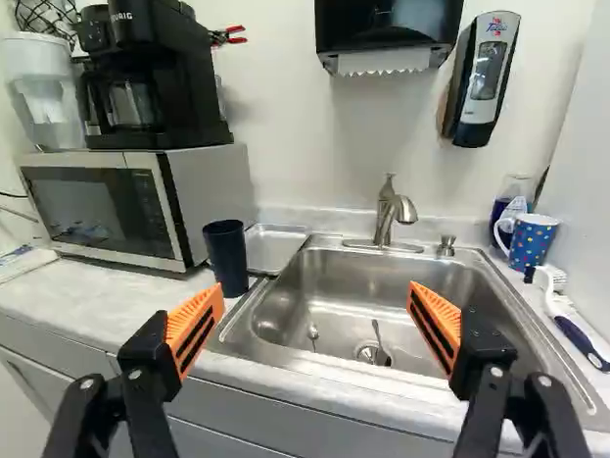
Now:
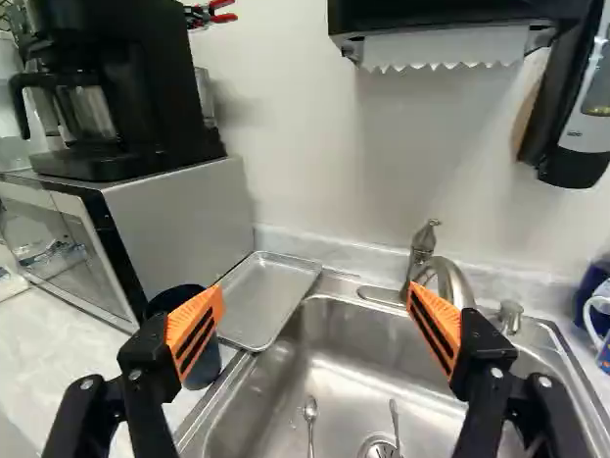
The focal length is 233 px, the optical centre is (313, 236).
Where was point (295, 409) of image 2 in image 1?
[300, 334]
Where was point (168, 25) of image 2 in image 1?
[201, 43]
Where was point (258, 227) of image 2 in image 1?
[258, 205]
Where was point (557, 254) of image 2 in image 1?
[476, 201]
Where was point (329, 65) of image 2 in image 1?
[311, 75]
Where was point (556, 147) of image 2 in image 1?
[459, 122]
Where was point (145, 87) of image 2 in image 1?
[185, 85]
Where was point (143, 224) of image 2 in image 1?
[187, 180]
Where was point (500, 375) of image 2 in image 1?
on the gripper
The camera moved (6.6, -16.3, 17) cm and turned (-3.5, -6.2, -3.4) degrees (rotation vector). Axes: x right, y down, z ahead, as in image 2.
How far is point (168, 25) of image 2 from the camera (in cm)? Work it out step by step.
Match in image 1: (201, 43)
Lens distortion: too large to triangulate
Depth ≈ 41.1 cm
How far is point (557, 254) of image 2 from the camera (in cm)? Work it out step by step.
Match in image 1: (476, 201)
Lens distortion: too large to triangulate
Depth ≈ 50.7 cm
